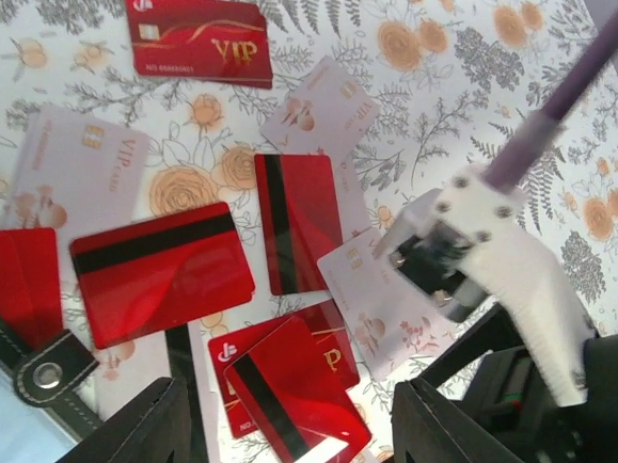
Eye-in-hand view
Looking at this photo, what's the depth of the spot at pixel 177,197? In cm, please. 25.1 centimeters.
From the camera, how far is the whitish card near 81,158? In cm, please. 22.8 centimeters.
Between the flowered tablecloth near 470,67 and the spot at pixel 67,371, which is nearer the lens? The spot at pixel 67,371.
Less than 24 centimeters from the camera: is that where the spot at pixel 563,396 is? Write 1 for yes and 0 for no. 1
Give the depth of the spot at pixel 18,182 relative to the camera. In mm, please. 212 millimeters.
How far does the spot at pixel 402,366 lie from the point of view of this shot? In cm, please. 30.1 centimeters.
